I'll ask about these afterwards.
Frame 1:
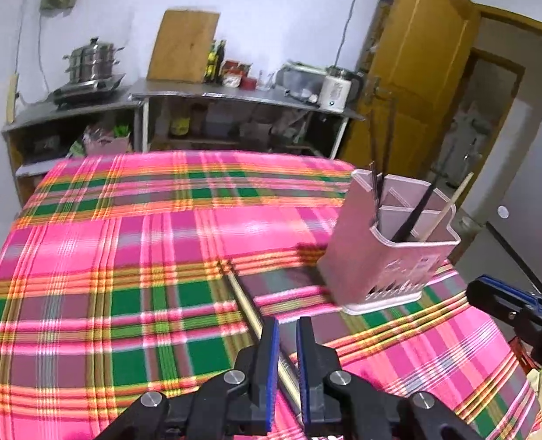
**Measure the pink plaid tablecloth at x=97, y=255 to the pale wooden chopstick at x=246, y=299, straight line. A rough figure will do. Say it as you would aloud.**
Twenty centimetres.

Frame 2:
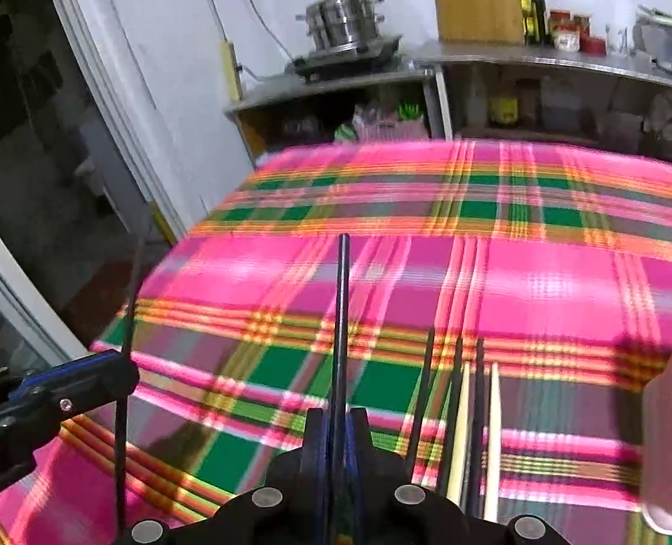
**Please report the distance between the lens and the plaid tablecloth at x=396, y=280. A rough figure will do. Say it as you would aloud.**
Thirty centimetres.

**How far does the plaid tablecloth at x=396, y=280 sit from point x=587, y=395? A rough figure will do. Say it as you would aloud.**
Seventeen centimetres.

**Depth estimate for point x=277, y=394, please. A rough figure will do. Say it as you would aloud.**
Twenty-four centimetres.

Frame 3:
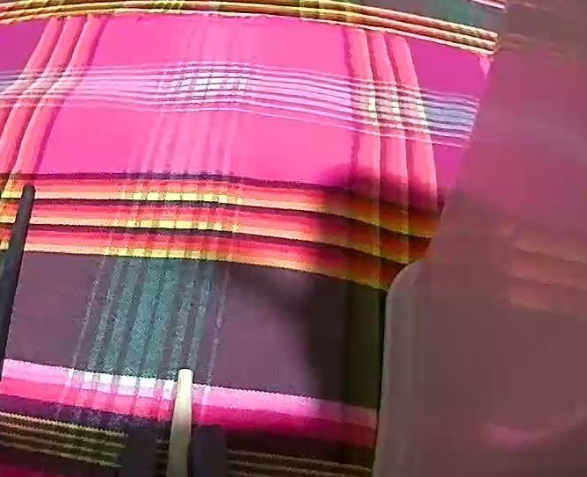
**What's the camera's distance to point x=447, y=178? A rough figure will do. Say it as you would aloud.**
Eighteen centimetres.

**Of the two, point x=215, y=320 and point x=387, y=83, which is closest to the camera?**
Point x=215, y=320.

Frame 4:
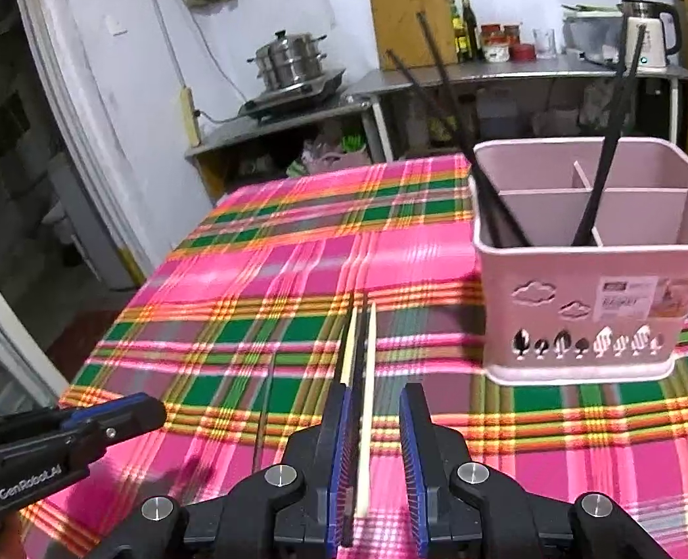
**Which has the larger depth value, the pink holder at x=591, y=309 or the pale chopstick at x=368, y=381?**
The pale chopstick.

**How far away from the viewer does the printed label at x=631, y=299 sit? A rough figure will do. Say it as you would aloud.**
Nineteen centimetres.

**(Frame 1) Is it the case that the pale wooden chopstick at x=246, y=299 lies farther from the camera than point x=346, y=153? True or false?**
False.

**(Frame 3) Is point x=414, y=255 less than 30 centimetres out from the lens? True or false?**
True.

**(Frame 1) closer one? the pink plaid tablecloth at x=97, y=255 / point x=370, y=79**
The pink plaid tablecloth at x=97, y=255.

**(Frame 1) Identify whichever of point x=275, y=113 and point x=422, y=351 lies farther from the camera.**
Point x=275, y=113.

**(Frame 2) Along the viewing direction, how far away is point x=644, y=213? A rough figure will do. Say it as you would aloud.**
Thirty centimetres.

